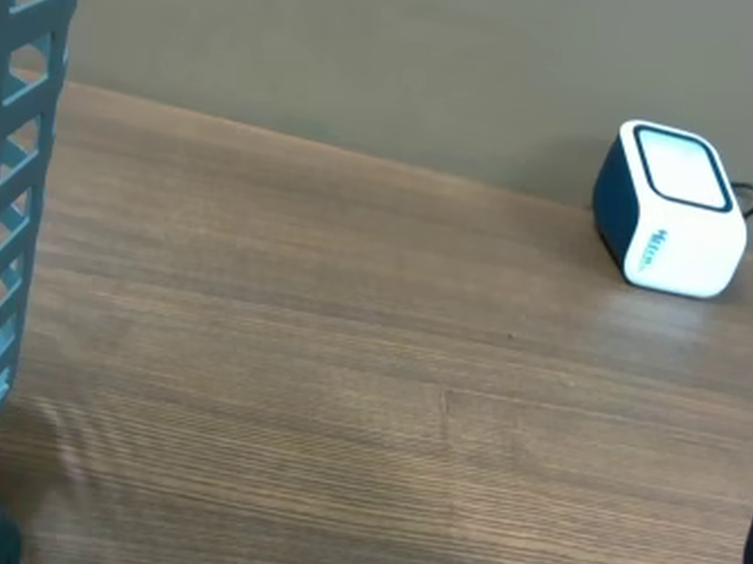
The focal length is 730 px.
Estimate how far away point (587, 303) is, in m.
0.503
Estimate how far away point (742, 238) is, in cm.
52.9
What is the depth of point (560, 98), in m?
0.610
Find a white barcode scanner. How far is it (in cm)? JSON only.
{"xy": [663, 201], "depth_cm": 52.4}
